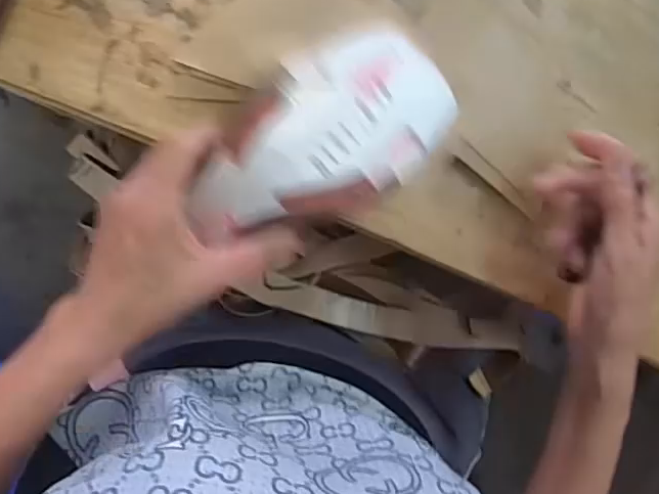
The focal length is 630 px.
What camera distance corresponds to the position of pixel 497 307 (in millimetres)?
539

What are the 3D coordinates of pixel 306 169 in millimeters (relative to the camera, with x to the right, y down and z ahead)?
(-12, -39, 321)

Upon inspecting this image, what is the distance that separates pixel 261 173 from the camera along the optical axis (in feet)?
1.057

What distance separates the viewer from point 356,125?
0.325 m

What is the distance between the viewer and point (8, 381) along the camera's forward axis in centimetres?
32.0

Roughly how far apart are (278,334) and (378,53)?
241mm

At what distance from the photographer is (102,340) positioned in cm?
32.9

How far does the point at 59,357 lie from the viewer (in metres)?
0.322

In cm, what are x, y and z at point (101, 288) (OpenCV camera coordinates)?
(-12.5, 2.4, 33.2)

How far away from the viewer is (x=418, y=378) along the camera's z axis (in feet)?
1.630

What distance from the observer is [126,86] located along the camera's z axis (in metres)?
0.383

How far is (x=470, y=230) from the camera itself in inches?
16.70

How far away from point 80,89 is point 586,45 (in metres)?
0.363

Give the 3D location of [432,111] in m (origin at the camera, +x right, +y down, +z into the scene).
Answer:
(0.059, -0.071, 0.338)
